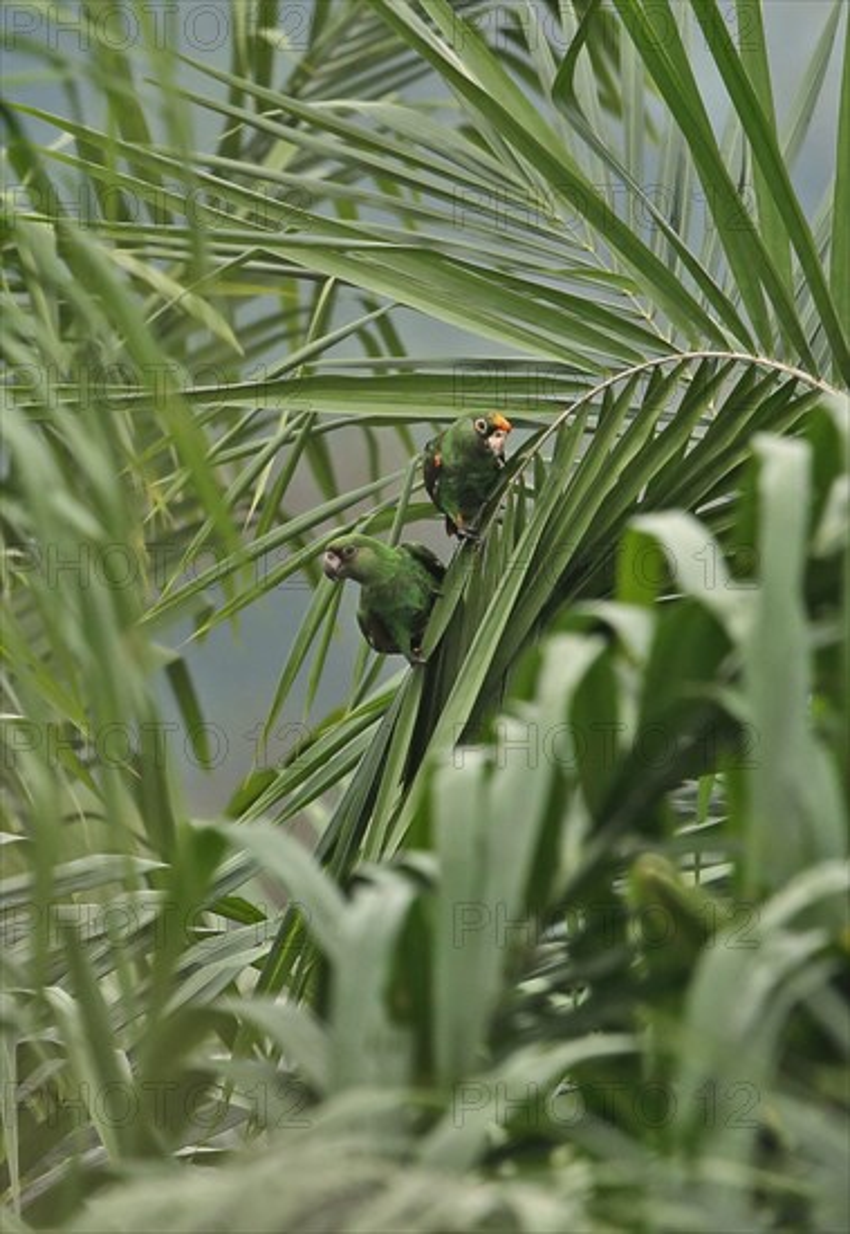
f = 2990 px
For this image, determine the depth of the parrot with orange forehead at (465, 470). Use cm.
364.6cm
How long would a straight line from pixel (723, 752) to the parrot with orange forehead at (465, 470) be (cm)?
116.9cm
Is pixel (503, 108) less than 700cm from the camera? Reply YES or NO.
YES
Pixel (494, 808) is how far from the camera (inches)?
92.6in
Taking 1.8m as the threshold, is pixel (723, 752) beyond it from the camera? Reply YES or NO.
YES
